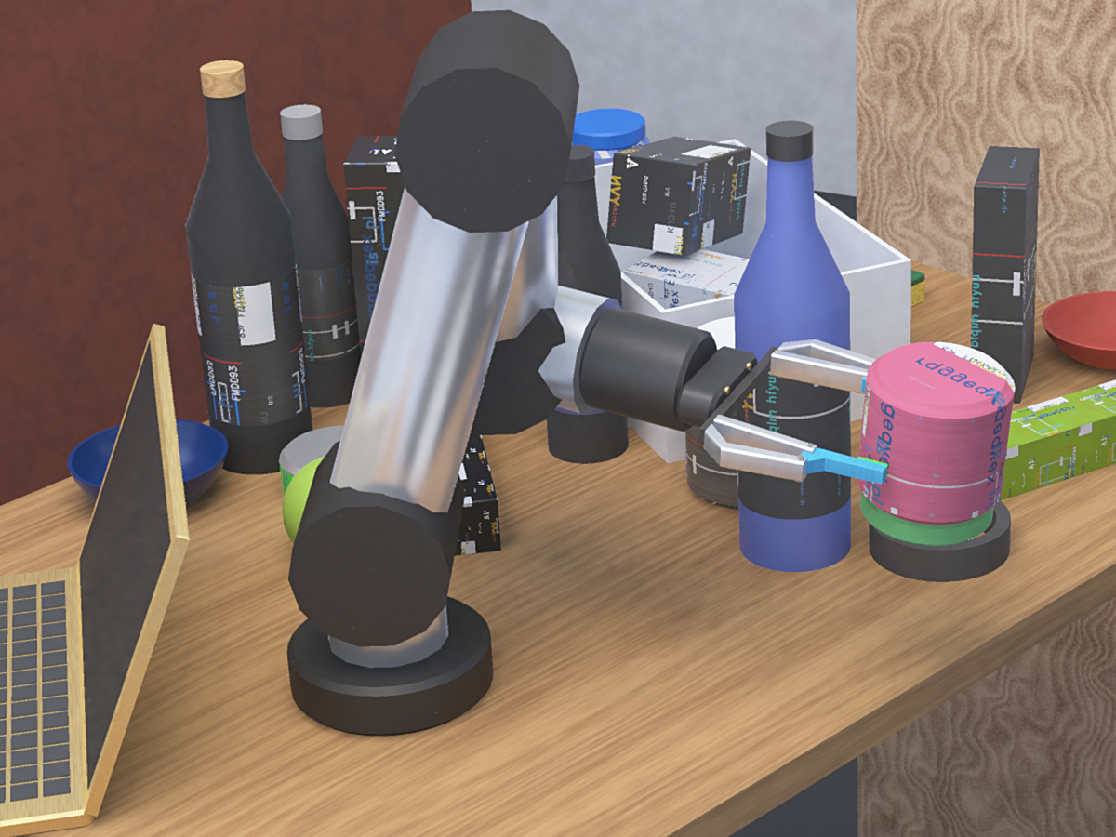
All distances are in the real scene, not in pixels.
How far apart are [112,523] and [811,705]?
0.462 meters

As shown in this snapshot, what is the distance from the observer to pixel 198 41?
7.798 feet

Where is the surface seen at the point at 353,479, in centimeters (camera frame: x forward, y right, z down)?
(158.1, -12.2, 3.6)

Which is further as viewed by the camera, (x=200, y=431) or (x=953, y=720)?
(x=953, y=720)

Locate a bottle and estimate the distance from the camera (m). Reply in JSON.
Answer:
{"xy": [245, 288], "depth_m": 1.888}

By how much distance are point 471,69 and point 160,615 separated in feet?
1.162

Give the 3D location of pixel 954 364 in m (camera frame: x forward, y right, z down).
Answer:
(1.562, 0.234, -0.032)

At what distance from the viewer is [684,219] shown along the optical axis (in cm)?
203.1

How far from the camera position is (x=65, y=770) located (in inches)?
62.26

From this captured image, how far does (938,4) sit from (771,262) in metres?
0.760

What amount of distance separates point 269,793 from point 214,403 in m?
0.445

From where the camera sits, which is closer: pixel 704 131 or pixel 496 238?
pixel 496 238

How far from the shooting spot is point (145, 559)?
1552mm

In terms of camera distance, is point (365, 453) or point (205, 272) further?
point (205, 272)

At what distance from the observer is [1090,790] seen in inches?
101.33

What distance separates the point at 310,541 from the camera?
5.162 ft

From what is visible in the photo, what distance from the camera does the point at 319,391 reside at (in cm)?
204.5

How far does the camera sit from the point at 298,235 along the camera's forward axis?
6.533ft
